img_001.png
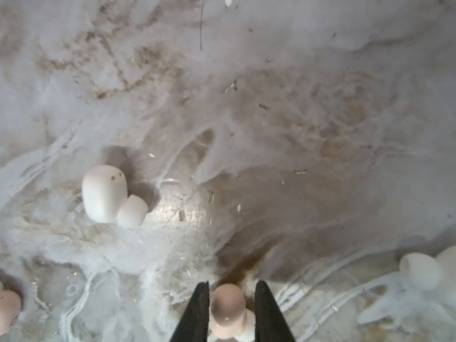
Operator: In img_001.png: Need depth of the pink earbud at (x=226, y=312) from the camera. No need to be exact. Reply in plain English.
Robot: In camera coordinates, the pink earbud at (x=226, y=312) has a depth of 10 centimetres.
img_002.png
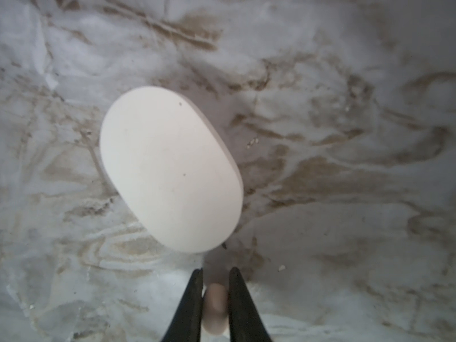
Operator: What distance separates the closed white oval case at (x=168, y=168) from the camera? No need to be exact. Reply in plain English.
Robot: The distance between the lens and the closed white oval case at (x=168, y=168) is 6 centimetres.
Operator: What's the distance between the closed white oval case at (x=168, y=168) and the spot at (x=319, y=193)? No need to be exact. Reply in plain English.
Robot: The segment joining the closed white oval case at (x=168, y=168) and the spot at (x=319, y=193) has a length of 7 centimetres.
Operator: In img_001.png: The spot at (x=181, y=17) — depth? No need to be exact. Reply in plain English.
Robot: By my estimate, the spot at (x=181, y=17) is 8 centimetres from the camera.
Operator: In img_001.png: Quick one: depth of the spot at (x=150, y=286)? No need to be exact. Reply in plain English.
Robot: From the lens, the spot at (x=150, y=286) is about 11 centimetres away.
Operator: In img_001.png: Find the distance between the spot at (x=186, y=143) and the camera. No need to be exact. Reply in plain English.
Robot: The camera is separated from the spot at (x=186, y=143) by 9 centimetres.
